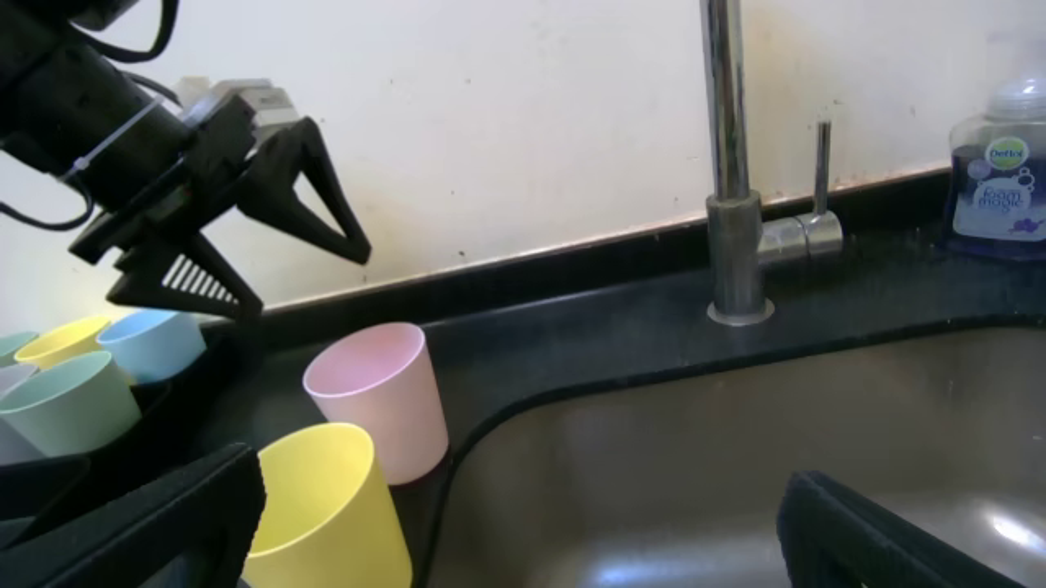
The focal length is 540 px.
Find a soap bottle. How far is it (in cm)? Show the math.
Location: (997, 198)
Opposite edges: (994, 93), (994, 257)
Size in the image = 257 - 93 = 164 px
True size ≈ 11.8 cm
Distance = focal length · true size / size in the image = 540 · 11.8 / 164 = 38.9 cm
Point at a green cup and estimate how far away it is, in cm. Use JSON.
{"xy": [71, 409], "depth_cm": 38.3}
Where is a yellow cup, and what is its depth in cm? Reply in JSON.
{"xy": [329, 536], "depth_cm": 21.1}
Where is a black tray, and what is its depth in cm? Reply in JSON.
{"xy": [77, 484], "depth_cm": 35.5}
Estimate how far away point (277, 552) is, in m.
0.204
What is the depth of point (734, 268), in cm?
38.6
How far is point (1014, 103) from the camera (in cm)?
36.9
